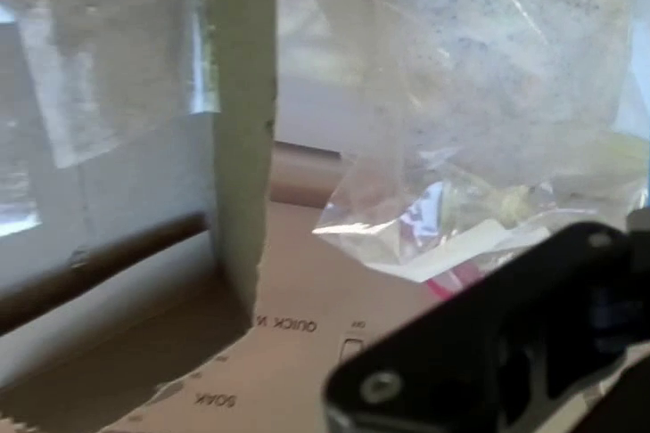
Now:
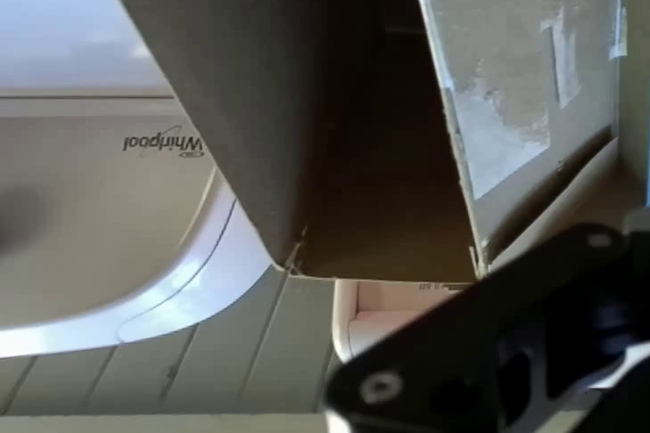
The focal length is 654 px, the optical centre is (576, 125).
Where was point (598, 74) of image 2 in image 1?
[163, 131]
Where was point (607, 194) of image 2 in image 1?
[176, 315]
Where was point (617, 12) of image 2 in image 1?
[196, 42]
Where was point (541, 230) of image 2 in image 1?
[23, 359]
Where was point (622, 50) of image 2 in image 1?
[212, 103]
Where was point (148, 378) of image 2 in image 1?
out of view
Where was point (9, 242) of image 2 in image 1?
out of view
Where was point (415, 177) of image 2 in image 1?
out of view
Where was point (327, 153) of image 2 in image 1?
out of view
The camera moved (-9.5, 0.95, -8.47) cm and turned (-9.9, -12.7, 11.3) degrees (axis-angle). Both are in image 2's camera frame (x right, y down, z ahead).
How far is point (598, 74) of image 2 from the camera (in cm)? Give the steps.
Match in image 1: (163, 131)
Lens distortion: small
Without the rotation = (163, 131) rotated by (9.9, 12.7, -11.3) degrees = (339, 83)
Disparity in x = 339 - 598 = -259 px
Pixels from centre = 339 - 576 = -237 px
Depth = (focal length · move right - pixels from centre · move ahead) / disparity = (654 · (-9.5) - (-237) · (-8.47)) / (-259) = (-6213 - 2007.39) / (-259) = -8220.39 / (-259) = 31.7 cm
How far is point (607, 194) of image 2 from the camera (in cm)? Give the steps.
Match in image 1: (176, 315)
Lens distortion: small
Without the rotation = (176, 315) rotated by (9.9, 12.7, -11.3) degrees = (392, 237)
Disparity in x = 392 - 607 = -215 px
Pixels from centre = 392 - 576 = -184 px
Depth = (focal length · move right - pixels from centre · move ahead) / disparity = (654 · (-9.5) - (-184) · (-8.47)) / (-215) = (-6213 - 1558.48) / (-215) = -7771.48 / (-215) = 36.1 cm
